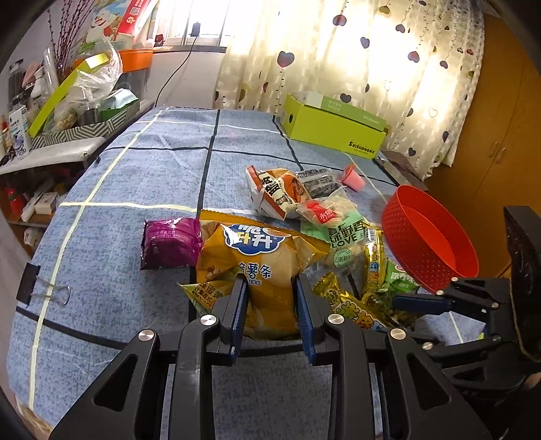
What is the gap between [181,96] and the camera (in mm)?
645

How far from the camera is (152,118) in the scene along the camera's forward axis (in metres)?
0.406

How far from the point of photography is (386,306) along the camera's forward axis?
0.168 m

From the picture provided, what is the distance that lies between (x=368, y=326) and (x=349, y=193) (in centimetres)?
25.3

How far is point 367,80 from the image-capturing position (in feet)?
1.996

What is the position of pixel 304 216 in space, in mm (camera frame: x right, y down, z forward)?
(35, -11, 205)

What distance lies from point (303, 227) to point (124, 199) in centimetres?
22.2

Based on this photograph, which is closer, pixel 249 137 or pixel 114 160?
pixel 114 160

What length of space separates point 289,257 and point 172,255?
10.7 cm

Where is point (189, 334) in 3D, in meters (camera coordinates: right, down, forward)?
(-0.030, 0.040, 0.067)

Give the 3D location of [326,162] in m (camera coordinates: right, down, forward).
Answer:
(0.123, -0.137, 0.416)

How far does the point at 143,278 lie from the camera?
0.158 meters

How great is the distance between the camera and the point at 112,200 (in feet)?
0.677

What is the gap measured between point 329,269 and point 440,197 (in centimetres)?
113.4

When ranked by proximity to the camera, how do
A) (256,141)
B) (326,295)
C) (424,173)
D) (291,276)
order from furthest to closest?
(424,173), (256,141), (326,295), (291,276)

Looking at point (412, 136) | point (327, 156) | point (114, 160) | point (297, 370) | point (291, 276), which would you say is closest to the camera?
point (291, 276)

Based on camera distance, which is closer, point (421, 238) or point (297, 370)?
point (297, 370)

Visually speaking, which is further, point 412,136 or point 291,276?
point 412,136

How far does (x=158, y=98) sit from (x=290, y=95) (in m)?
0.537

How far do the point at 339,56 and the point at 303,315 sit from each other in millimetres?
893

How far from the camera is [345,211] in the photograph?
0.209 m

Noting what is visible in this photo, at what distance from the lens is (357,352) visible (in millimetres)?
57

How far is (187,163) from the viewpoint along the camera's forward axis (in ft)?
0.963
